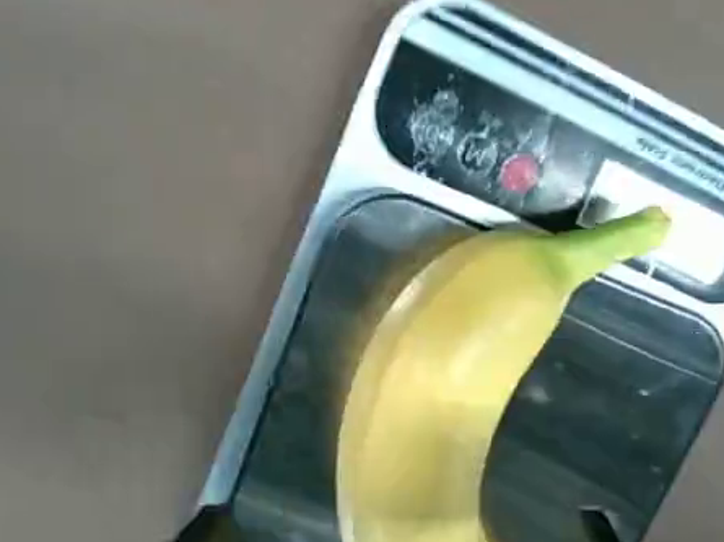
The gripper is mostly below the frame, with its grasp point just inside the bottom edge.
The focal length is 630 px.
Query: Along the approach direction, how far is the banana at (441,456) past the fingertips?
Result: 1.4 cm
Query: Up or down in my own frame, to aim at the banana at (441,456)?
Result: up
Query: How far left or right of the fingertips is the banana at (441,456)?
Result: right 0.8 cm
